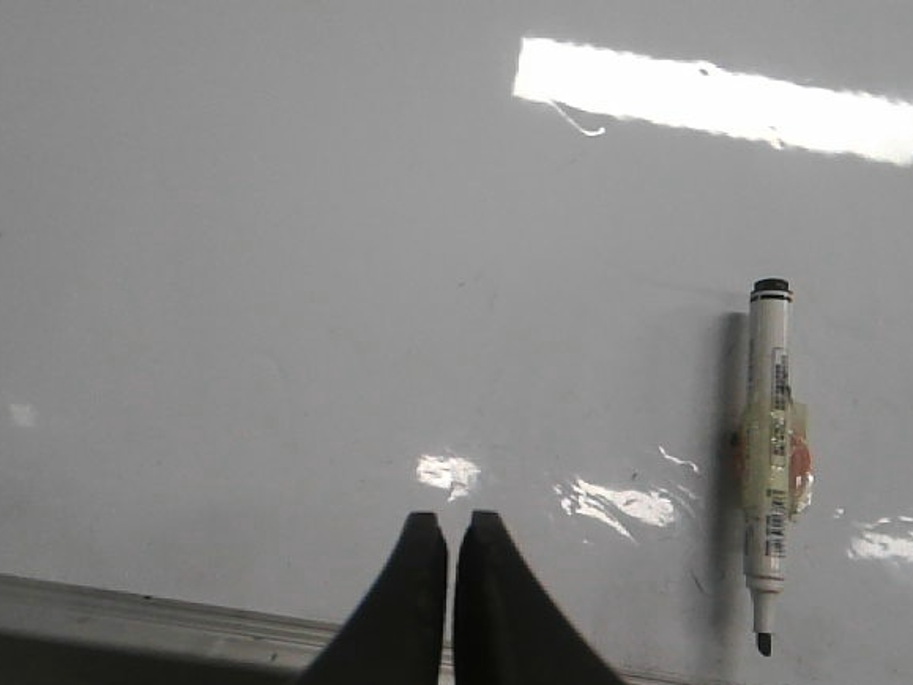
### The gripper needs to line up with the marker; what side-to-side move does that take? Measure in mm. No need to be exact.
120 millimetres to the right.

